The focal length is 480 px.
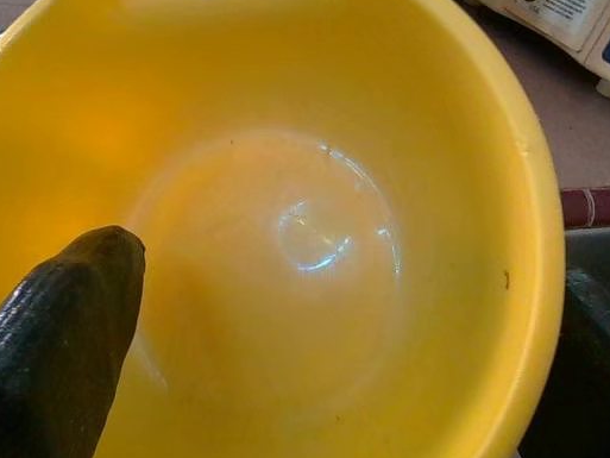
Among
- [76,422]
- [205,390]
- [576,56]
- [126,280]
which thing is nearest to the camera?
[76,422]

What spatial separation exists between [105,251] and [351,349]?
0.057 metres

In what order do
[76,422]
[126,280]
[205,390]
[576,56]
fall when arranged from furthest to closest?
[576,56], [205,390], [126,280], [76,422]

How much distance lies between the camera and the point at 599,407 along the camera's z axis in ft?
0.213

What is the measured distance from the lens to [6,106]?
0.308 feet

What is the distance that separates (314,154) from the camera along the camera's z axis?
0.383 ft

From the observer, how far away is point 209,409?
10.7 centimetres

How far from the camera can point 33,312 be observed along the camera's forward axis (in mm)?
60

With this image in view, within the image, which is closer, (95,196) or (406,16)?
(406,16)

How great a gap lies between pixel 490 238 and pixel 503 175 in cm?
1.0

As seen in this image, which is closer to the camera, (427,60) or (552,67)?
(427,60)

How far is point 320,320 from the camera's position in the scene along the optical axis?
111 mm

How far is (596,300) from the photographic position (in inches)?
2.73

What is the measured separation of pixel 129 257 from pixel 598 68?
0.304 m

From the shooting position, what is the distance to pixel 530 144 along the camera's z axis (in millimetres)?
61

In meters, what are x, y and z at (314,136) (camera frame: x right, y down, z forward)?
(0.002, -0.023, 0.116)

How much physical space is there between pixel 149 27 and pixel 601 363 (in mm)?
100

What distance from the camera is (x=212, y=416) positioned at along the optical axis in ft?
0.348

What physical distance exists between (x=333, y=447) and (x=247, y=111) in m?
0.079

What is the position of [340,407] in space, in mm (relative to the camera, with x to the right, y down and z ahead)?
(7, 38, 101)

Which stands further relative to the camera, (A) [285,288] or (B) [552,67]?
(B) [552,67]

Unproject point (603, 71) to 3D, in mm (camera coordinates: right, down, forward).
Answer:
(174, -92, 287)

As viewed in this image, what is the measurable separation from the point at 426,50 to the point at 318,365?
2.74 inches
